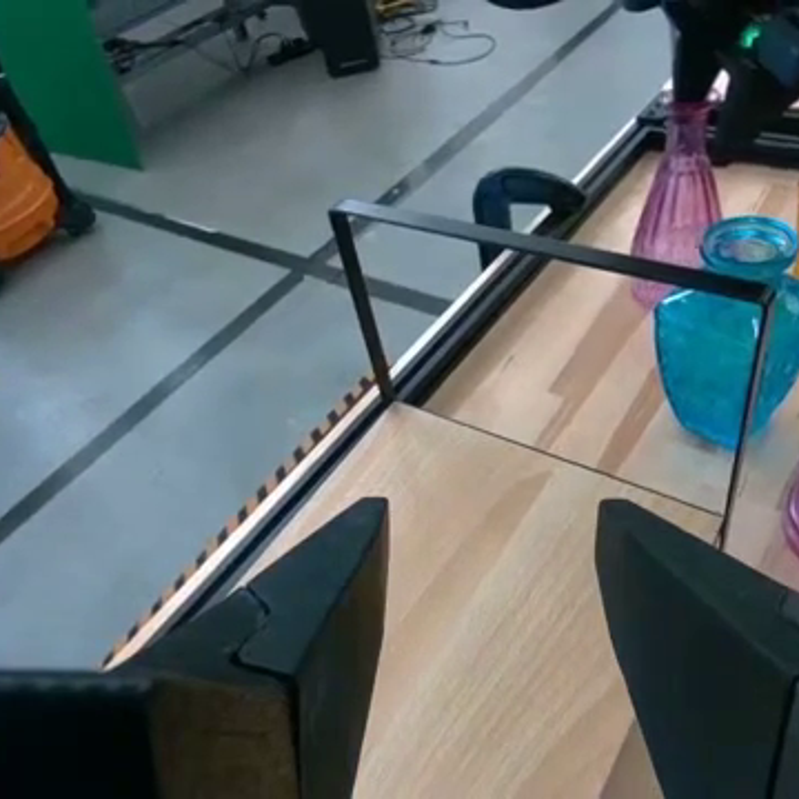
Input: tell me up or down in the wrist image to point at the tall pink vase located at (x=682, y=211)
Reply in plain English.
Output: The gripper should go up.
